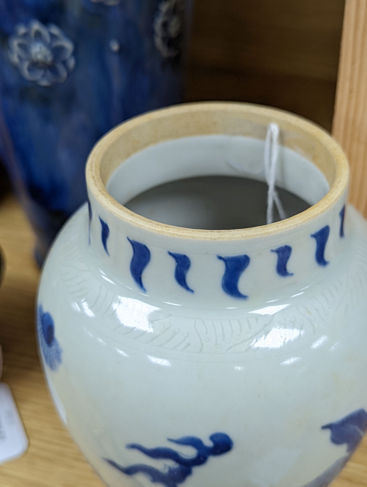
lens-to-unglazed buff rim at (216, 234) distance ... 259mm
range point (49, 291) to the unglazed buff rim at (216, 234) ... 68mm
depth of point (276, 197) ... 324mm
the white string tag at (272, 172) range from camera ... 314mm
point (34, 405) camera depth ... 375mm
